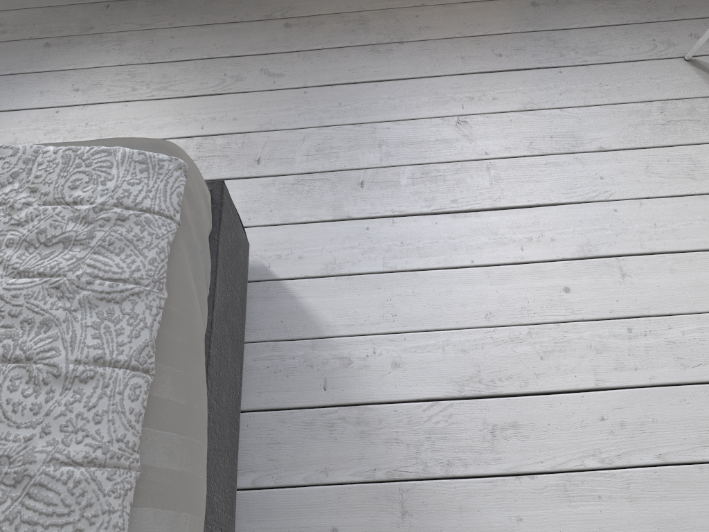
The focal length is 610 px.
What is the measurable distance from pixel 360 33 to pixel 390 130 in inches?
17.5

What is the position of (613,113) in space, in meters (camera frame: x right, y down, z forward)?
(0.77, -0.44, 1.82)

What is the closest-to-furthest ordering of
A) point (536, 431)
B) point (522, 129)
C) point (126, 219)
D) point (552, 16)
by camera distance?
point (126, 219)
point (536, 431)
point (522, 129)
point (552, 16)

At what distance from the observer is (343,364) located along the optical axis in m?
1.48

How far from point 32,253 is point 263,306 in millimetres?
667

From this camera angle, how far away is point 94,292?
940mm

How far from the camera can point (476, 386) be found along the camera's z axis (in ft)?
4.68

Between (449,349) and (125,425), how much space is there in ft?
2.72

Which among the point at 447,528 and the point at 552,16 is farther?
the point at 552,16

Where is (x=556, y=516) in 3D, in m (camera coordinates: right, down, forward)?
(0.42, 0.53, 1.28)

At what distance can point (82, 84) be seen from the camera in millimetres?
2033

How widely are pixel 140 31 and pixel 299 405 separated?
1.48 meters

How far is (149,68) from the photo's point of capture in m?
2.05

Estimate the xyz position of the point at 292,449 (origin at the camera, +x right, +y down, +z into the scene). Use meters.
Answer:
(-0.14, 0.42, 1.38)

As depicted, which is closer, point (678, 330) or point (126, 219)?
point (126, 219)

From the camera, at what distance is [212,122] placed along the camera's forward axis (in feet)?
6.26

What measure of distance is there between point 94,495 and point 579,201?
137 cm

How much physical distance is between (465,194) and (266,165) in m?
0.58

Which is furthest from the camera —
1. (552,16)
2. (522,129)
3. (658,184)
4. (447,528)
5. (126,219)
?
(552,16)

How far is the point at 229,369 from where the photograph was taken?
1323 millimetres

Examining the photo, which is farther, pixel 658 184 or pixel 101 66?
pixel 101 66

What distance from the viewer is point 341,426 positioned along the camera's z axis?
1403mm

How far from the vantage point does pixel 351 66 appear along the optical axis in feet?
6.53
